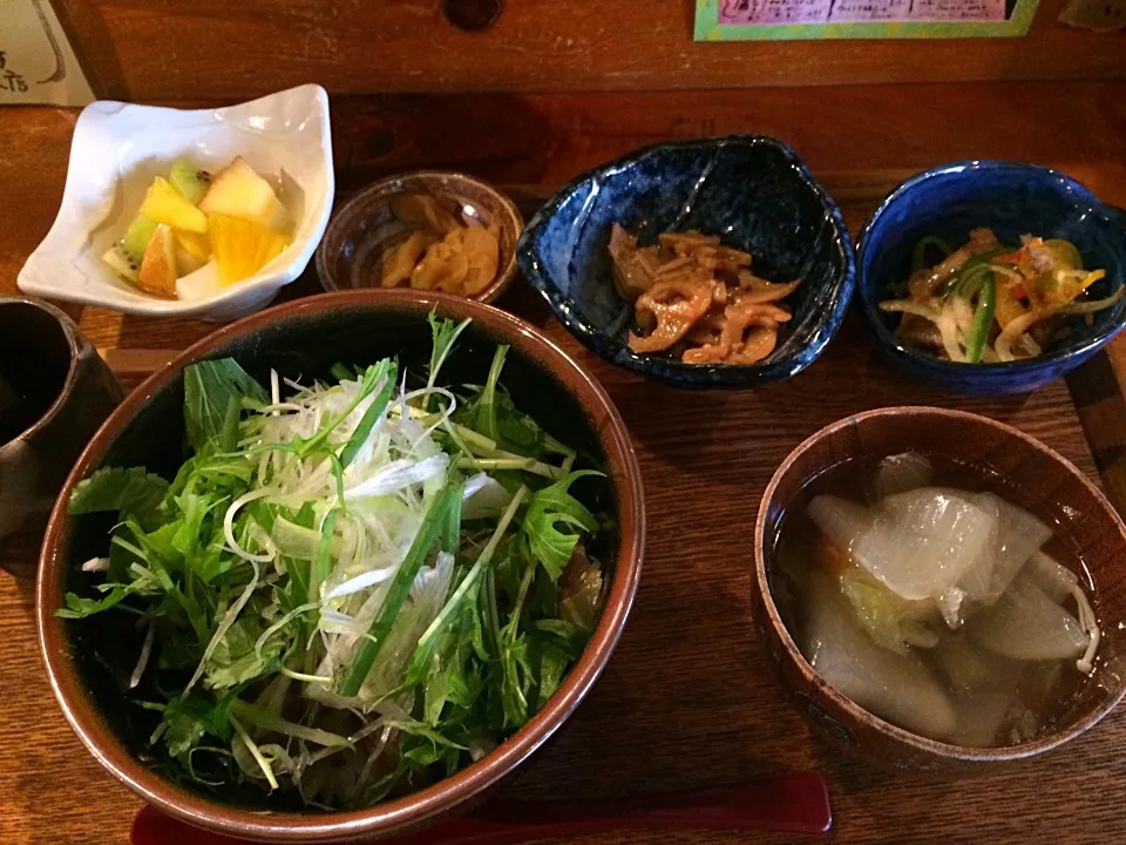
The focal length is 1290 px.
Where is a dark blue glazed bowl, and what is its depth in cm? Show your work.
Pixel: (709, 205)
Endpoints: (519, 245), (852, 248)
Apparent size = √((852 - 519)² + (248 - 245)²) = 333 px
True size ≈ 11.2 cm
Depth = focal length · true size / apparent size = 1290 · 11.2 / 333 = 43.4 cm
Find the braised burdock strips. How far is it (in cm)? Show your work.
Pixel: (697, 299)
Endpoints: (610, 255), (777, 335)
Apparent size = √((777 - 610)² + (335 - 255)²) = 185 px
True size ≈ 6.1 cm
Depth = focal length · true size / apparent size = 1290 · 6.1 / 185 = 42.5 cm
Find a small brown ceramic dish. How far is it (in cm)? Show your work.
Pixel: (385, 231)
Endpoints: (317, 248), (519, 210)
Apparent size = √((519 - 317)² + (248 - 210)²) = 206 px
True size ≈ 7.1 cm
Depth = focal length · true size / apparent size = 1290 · 7.1 / 206 = 44.5 cm
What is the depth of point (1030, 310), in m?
0.417
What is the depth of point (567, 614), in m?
0.344
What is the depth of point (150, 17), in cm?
47.9
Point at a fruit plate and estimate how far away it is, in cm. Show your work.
Pixel: (149, 155)
Endpoints: (20, 272), (330, 141)
Apparent size = √((330 - 20)² + (272 - 141)²) = 337 px
True size ≈ 11.4 cm
Depth = focal length · true size / apparent size = 1290 · 11.4 / 337 = 43.6 cm
